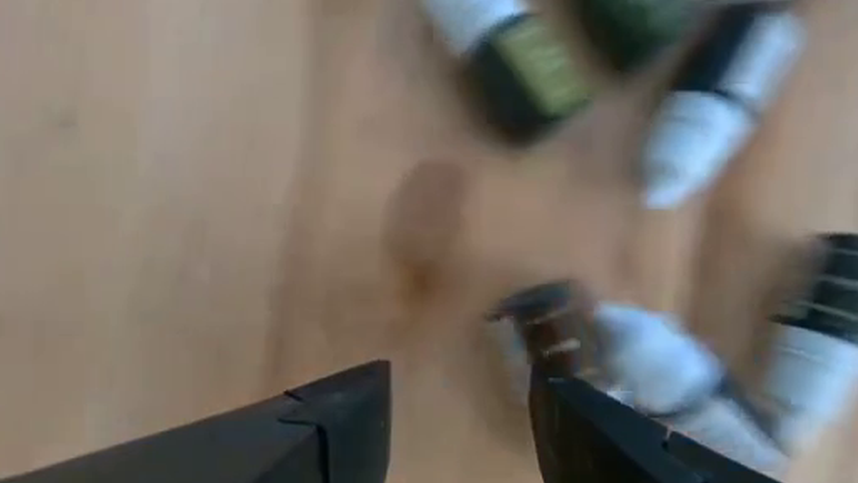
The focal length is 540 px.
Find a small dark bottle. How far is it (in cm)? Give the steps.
Pixel: (527, 81)
Edges: (465, 73), (545, 29)
Size in the image = sqrt((545 - 465)**2 + (73 - 29)**2) = 91 px
Real size ~ 2.1 cm
Distance = focal length * real size / size in the image = 540 * 2.1 / 91 = 12.5 cm
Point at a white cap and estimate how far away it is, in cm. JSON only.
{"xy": [704, 124], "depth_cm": 12.0}
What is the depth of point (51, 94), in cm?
12.3
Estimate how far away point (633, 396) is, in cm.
12.1
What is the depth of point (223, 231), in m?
0.126
